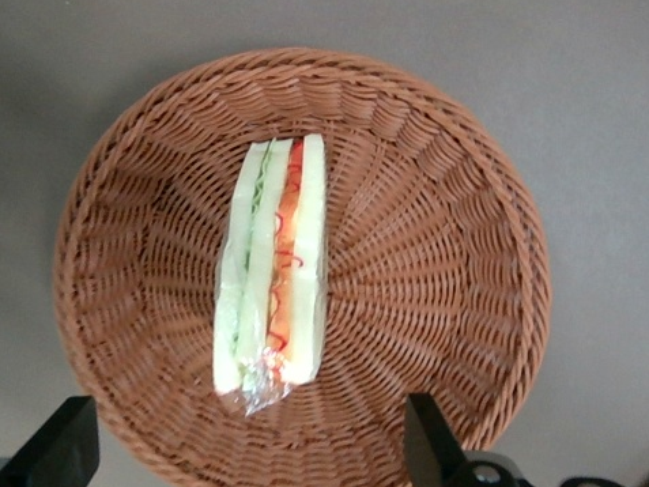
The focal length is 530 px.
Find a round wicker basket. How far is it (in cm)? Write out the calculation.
Pixel: (425, 304)
Edges: (105, 420), (494, 146)
Apparent size = sqrt((494 - 105)^2 + (420 - 146)^2) = 476 px
Real size ≈ 28.7 cm
Depth = focal length * real size / apparent size = 530 * 28.7 / 476 = 32.0 cm
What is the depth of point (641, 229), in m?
0.34
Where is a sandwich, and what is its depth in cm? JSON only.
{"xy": [272, 268], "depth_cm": 26.8}
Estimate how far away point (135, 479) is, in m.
0.40
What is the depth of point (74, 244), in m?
0.31
